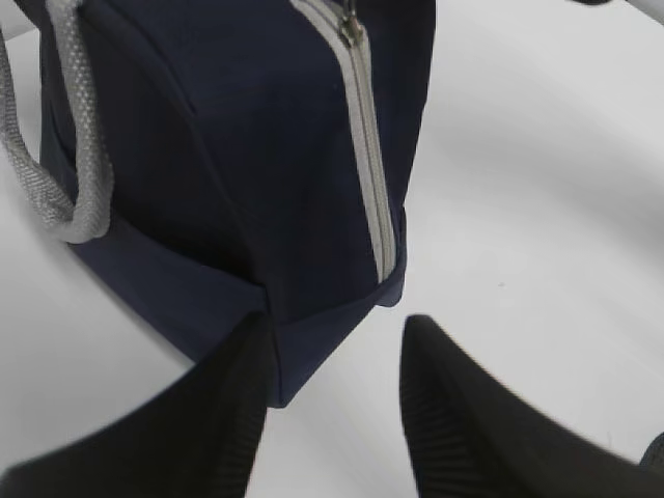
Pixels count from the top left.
Q: So how far away from us is the surface at column 467, row 32 in this picture?
(A) 0.29 m
(B) 0.52 m
A: (B) 0.52 m
Q: The surface at column 465, row 113 vs the surface at column 421, row 439, which is nearer the lens?
(A) the surface at column 421, row 439
(B) the surface at column 465, row 113
A: (A) the surface at column 421, row 439
Q: i need the depth for the surface at column 67, row 307
(A) 0.22 m
(B) 0.52 m
(C) 0.34 m
A: (C) 0.34 m
Q: In terms of distance from the camera, does the surface at column 471, row 182 exceed the surface at column 381, row 348?
(A) No
(B) Yes
A: (B) Yes
